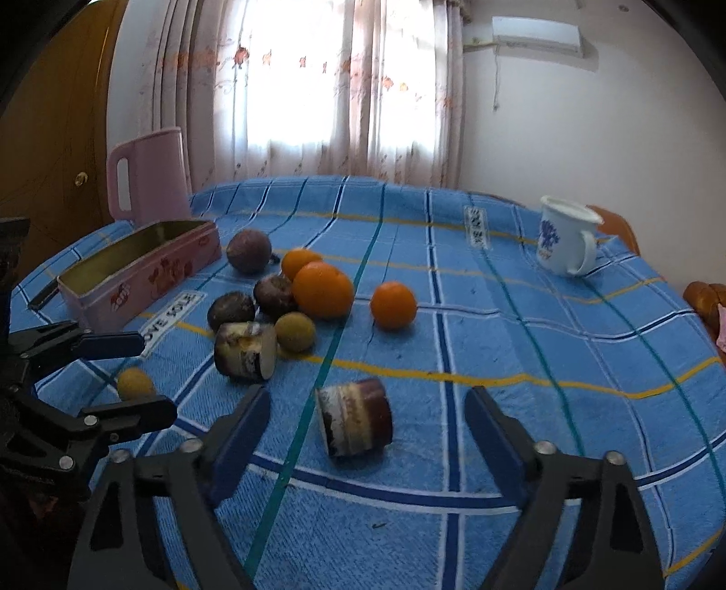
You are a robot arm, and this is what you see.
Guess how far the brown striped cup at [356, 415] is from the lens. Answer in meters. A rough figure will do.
0.11
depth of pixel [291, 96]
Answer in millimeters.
1013
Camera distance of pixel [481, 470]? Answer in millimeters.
111
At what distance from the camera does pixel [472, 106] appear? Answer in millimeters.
1892
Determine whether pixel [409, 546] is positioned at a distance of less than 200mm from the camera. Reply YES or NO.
YES.
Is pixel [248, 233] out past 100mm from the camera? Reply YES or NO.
YES.
